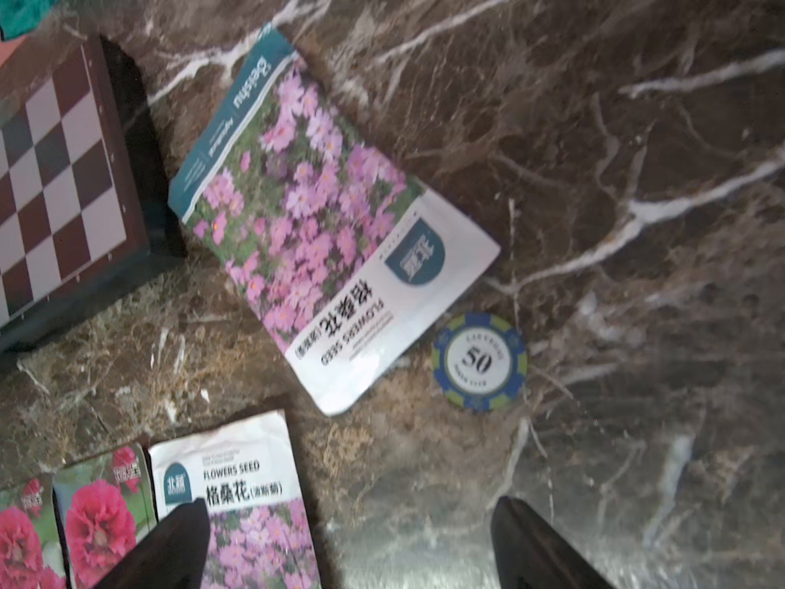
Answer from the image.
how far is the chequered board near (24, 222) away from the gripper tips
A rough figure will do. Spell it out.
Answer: twenty-nine centimetres
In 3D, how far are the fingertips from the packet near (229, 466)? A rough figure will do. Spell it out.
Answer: twelve centimetres
